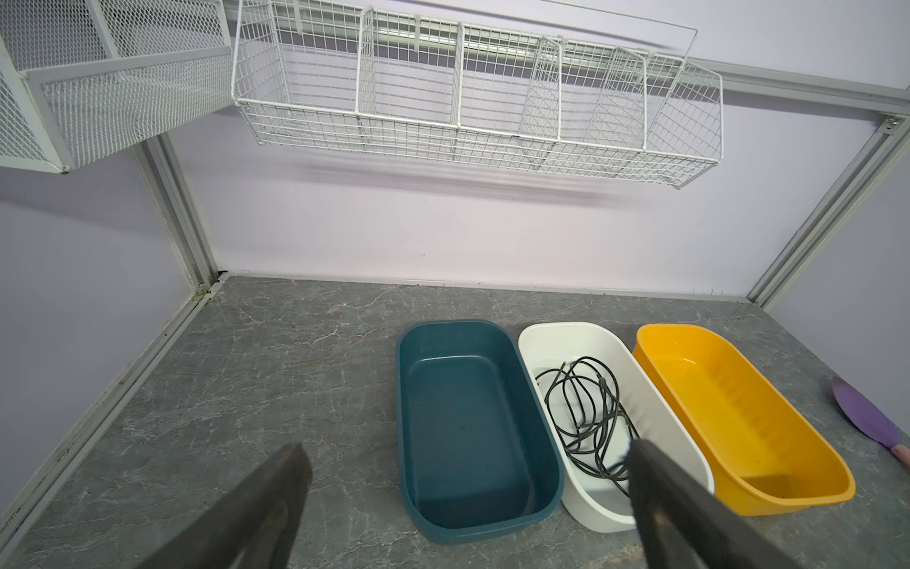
Query: is the robot's gripper to the right of the blue tub at (481, 475)?
A. Yes B. No
Result: B. No
Query: How far should the white bin at (557, 342) move left/right, up/down and forward/back, in the camera's frame, to reach where the blue tub at (481, 475) is?
A. 12.7 cm right, then 11.8 cm down, then 13.4 cm back B. 12.7 cm left, then 11.8 cm down, then 13.4 cm back C. 12.7 cm left, then 11.8 cm up, then 13.4 cm back D. 12.7 cm right, then 11.8 cm up, then 13.4 cm back
Result: B. 12.7 cm left, then 11.8 cm down, then 13.4 cm back
